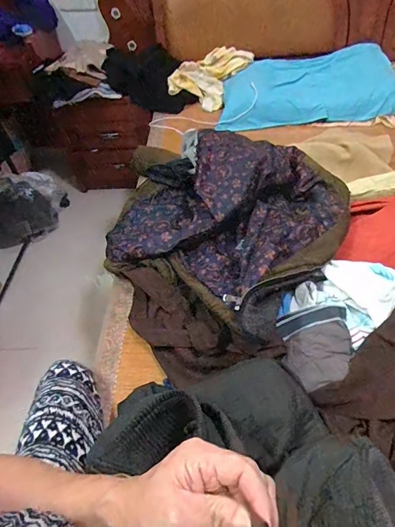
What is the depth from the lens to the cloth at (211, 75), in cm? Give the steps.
Opposite edges: (245, 51), (205, 111)
True size across the view ≈ 31.5 cm
Size in pixels = √((245 − 205)² + (111 − 51)²) = 72 px
Focal length ≈ 360 px
Depth = focal length × true size ÷ size in pixels = 360 × 31.5 ÷ 72 = 157.5 cm
